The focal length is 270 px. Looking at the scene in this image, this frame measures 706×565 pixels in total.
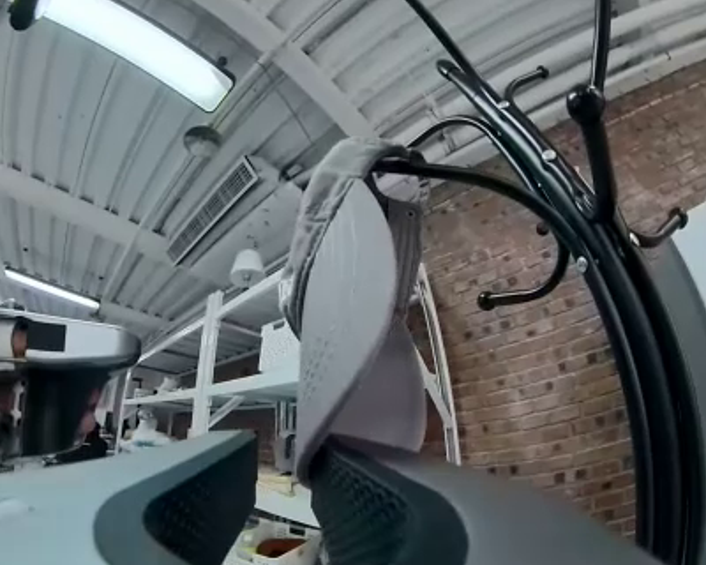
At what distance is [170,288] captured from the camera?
9.308 ft

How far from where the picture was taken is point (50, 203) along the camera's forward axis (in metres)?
1.220

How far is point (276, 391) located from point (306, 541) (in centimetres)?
62.7

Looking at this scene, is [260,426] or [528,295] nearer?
[528,295]

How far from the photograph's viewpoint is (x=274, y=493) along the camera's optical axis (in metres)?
0.679

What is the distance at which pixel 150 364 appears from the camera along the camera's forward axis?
2.118 meters

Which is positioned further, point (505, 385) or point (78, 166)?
point (78, 166)

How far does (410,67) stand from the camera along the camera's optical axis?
4.239 ft

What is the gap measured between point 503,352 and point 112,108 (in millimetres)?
2418

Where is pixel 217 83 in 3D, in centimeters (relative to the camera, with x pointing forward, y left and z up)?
(87.6, 50.5, 84.1)

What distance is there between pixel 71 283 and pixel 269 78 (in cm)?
363.2

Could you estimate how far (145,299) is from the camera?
2960 millimetres

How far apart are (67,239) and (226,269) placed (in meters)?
1.813

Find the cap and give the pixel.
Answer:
(353, 295)

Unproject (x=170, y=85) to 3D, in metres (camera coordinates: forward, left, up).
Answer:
(0.809, 0.700, 0.851)

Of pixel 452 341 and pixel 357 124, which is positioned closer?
pixel 452 341

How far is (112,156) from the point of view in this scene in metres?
1.281

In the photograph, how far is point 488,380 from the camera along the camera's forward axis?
3.455 ft
